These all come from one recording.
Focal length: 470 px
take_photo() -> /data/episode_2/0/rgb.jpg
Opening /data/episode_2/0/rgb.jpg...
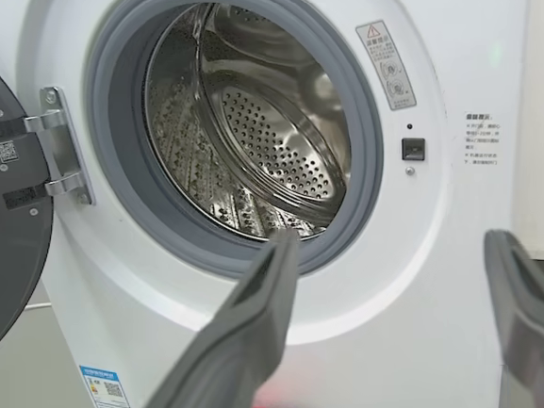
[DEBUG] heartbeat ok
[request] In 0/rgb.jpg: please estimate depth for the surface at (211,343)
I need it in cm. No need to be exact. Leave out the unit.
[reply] 8
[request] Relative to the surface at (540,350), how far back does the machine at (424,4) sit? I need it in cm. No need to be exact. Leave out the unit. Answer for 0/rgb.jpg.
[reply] 30
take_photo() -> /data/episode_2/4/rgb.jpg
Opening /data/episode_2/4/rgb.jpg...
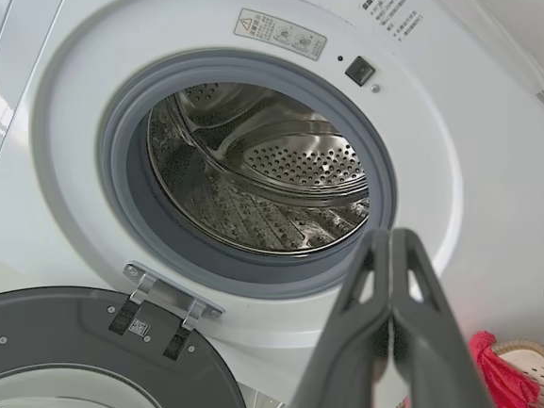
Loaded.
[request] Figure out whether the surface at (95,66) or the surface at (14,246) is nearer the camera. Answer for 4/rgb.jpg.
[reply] surface at (95,66)
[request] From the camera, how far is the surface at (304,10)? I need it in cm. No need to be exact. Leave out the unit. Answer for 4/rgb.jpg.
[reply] 43
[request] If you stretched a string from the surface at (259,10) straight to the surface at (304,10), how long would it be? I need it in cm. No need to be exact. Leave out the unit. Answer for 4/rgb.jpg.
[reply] 4
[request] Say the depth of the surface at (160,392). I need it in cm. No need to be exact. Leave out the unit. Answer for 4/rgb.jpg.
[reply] 63
